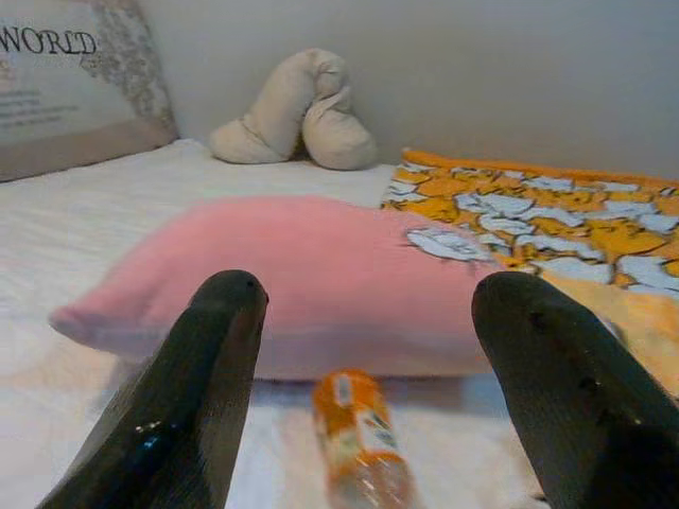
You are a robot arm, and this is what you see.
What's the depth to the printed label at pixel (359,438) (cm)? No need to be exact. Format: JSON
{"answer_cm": 27}

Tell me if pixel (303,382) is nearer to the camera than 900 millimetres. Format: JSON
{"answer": true}

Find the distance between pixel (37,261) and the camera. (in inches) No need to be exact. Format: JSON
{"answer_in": 23}

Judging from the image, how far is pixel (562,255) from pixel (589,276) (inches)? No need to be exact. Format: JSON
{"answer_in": 3}

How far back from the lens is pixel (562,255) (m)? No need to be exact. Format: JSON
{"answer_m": 0.68}

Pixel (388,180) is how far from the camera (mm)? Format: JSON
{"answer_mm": 1068}

